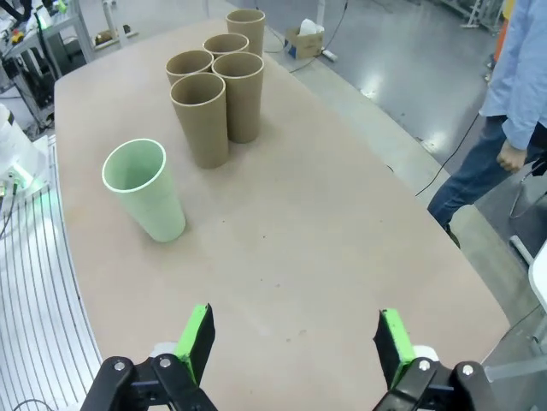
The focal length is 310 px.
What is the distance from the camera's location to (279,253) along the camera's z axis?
0.477 m

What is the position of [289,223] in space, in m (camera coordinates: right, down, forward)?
(0.028, 0.008, 0.503)

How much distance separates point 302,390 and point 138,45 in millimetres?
1031

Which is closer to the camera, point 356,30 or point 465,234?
point 465,234

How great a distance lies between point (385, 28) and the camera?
272.7 cm

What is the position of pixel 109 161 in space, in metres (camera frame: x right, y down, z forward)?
(-0.218, -0.077, 0.366)

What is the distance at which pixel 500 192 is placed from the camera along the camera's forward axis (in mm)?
1686

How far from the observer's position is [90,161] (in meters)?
0.576

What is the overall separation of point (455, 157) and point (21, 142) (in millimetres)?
2301

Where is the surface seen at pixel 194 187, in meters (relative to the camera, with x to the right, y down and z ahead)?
(-0.141, -0.058, 0.540)

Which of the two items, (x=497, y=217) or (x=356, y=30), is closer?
(x=497, y=217)

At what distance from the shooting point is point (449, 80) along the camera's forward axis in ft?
7.432

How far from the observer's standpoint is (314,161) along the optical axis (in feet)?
1.871

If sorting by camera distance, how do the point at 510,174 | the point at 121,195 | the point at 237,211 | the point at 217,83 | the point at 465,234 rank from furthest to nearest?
the point at 465,234, the point at 510,174, the point at 237,211, the point at 217,83, the point at 121,195

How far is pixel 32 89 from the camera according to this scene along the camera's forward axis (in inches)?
70.74

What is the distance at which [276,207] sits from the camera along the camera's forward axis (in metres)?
0.518

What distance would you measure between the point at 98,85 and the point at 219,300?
71.0 centimetres

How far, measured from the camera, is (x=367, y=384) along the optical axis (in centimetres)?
37.6

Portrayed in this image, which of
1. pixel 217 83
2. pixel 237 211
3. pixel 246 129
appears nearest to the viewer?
pixel 217 83

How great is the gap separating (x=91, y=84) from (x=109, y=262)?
586 mm

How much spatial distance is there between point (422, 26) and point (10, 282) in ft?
13.908

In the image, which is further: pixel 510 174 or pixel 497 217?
pixel 497 217

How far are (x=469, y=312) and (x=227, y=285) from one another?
404mm
